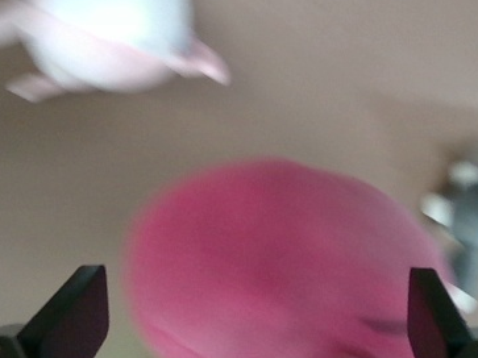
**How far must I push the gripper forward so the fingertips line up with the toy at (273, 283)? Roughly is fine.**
3cm

